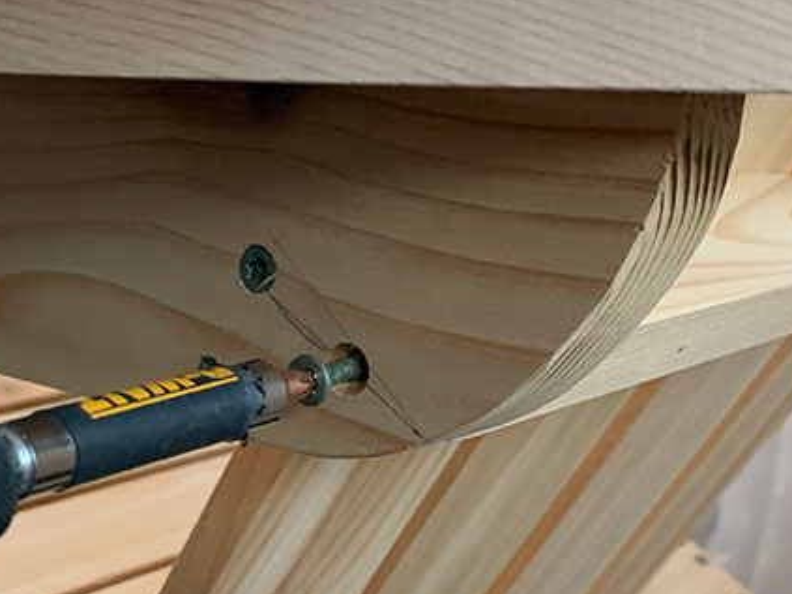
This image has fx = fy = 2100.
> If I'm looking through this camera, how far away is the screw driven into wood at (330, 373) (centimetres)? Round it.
About 47 centimetres.
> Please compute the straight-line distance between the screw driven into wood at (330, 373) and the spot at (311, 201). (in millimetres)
About 39 millimetres apart.
